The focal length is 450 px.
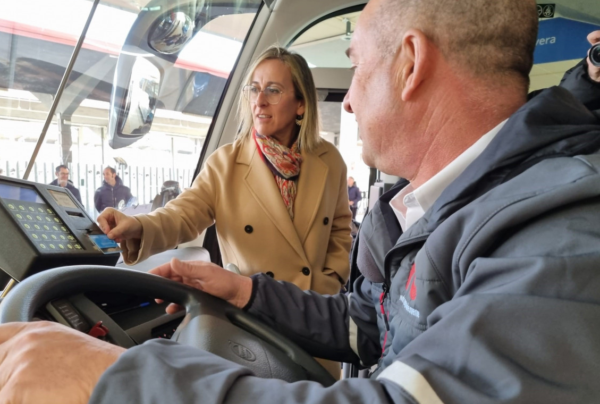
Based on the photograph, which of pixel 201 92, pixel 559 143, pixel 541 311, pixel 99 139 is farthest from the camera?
pixel 201 92

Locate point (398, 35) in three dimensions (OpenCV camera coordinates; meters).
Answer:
(0.21, -0.36, 0.96)

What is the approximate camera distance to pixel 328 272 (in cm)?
205

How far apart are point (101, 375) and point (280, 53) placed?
1834 millimetres

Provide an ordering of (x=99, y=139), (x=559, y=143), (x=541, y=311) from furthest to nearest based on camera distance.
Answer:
1. (x=99, y=139)
2. (x=559, y=143)
3. (x=541, y=311)

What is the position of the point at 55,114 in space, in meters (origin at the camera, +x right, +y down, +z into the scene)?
(-1.25, -0.45, 2.32)

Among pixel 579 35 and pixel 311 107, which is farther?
pixel 579 35

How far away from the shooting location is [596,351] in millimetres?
477

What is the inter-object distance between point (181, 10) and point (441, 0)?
2624 millimetres

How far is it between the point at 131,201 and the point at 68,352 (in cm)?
281

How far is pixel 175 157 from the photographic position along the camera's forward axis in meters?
3.54

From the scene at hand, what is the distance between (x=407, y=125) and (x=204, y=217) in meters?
1.19

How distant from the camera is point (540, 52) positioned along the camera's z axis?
3627 mm

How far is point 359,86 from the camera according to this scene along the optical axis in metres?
1.05

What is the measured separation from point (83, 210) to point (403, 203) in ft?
2.57

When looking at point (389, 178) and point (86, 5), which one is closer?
point (86, 5)

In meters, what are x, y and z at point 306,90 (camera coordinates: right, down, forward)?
(0.03, -0.53, 2.13)

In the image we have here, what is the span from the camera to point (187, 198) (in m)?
1.90

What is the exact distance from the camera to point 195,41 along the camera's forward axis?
3.32 m

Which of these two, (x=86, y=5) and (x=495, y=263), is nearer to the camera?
(x=495, y=263)

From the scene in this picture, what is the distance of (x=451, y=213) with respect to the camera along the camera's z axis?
0.75 m

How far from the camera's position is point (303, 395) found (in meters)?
0.54

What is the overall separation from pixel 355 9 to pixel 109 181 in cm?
252
